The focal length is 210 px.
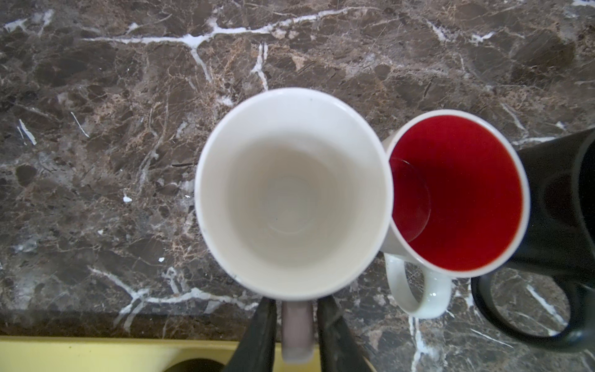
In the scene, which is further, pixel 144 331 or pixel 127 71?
pixel 127 71

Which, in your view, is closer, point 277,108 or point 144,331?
point 277,108

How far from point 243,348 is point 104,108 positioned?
229mm

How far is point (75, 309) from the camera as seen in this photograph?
0.535ft

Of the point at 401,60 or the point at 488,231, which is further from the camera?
the point at 401,60

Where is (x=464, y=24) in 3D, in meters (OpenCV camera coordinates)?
(0.183, -0.164, 0.226)

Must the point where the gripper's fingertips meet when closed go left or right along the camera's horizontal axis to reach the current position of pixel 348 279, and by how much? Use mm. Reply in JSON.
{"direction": "right", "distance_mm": 20}

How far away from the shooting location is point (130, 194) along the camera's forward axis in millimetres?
178

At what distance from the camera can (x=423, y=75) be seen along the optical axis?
21.4 cm

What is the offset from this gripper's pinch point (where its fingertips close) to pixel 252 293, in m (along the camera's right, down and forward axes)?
(-0.036, 0.035, 0.079)

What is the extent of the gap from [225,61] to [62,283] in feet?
0.732

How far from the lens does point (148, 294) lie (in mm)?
168

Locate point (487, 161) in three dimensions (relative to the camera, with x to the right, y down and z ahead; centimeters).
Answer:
(11.7, -1.3, 12.8)

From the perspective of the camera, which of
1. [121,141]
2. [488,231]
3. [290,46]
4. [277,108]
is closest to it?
[277,108]

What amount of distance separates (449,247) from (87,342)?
26.4 centimetres

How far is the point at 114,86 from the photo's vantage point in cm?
19.1

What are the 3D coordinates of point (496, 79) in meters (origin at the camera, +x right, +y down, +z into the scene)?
(0.211, -0.103, 0.219)

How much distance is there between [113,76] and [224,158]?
190 millimetres

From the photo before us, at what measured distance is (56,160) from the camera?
17.8cm

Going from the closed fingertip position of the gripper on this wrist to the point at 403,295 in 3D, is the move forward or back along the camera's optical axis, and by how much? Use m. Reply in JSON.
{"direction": "forward", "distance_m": 0.057}

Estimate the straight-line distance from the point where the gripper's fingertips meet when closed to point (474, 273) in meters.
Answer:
0.094

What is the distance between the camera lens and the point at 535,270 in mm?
131

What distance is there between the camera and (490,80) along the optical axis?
0.218 meters

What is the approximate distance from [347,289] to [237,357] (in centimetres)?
14.0

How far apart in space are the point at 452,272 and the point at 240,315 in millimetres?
153

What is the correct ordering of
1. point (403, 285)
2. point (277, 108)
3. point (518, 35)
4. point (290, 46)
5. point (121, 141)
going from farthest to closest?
point (518, 35), point (290, 46), point (121, 141), point (403, 285), point (277, 108)

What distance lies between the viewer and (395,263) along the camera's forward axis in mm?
163
